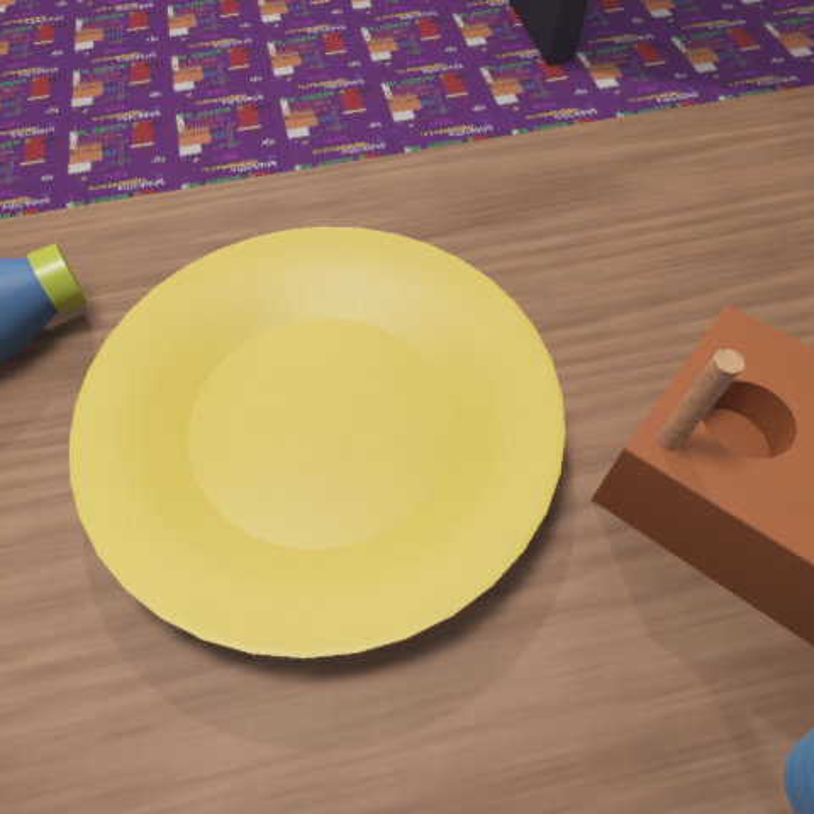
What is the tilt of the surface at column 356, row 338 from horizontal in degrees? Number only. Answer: 0
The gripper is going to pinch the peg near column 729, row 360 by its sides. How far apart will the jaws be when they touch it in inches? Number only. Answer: 0.3
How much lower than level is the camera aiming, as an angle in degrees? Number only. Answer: 59
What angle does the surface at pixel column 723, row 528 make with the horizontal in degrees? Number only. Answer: 90
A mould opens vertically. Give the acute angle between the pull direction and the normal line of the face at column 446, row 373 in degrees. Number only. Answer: 20
